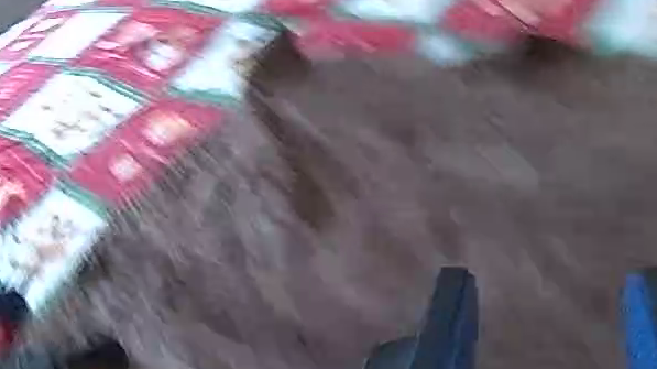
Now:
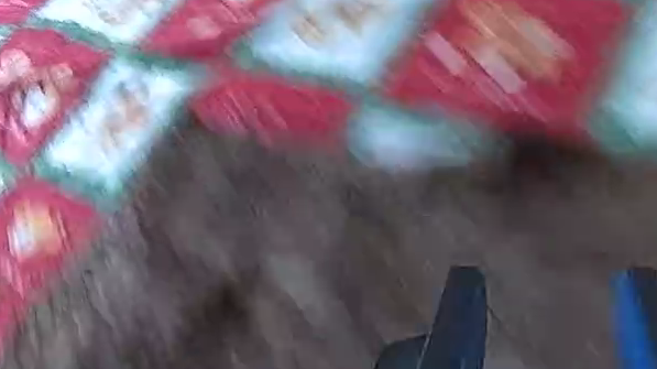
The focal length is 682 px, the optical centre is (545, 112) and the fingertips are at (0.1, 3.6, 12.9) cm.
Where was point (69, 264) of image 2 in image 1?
[203, 142]
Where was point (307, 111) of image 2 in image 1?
[386, 41]
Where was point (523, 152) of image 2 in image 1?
[536, 50]
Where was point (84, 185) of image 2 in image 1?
[213, 97]
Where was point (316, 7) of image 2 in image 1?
out of view
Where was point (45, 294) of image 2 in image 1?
[178, 163]
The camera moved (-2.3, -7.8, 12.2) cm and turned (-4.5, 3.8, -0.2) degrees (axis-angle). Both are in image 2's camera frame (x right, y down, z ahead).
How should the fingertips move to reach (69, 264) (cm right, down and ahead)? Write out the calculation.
In image 1: (203, 142)
Lens distortion: too large to triangulate
Depth by eye ≈ 21.6 cm
Right of the camera ≈ -18.8 cm
Down from the camera ≈ 6.0 cm
Offset = (right, down, depth) - fingertips = (-18.8, 6.0, 21.6) - (0.1, 3.6, 12.9) = (-18.9, 2.4, 8.7) cm
Between the fingers? no
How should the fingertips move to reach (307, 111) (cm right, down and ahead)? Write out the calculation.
In image 1: (386, 41)
Lens distortion: small
With the camera's turn undone = (386, 41) rotated by (4.5, -3.8, 0.2) degrees = (336, -16)
Shift in y = -16 - 111 = -127 px
Pixels from centre = -16 - 112 = -128 px
Depth = (focal length × move down - pixels from centre × move ahead) / shift = (682 × (-7.8) - (-128) × 12.2) / (-127) = (-5319.6 - (-1561.6)) / (-127) = -3758 / (-127) = 29.6 cm
Right of the camera ≈ -10.8 cm
Down from the camera ≈ 0.0 cm
Offset = (right, down, depth) - fingertips = (-10.8, 0.0, 29.6) - (0.1, 3.6, 12.9) = (-10.9, -3.6, 16.7) cm
Between the fingers? no
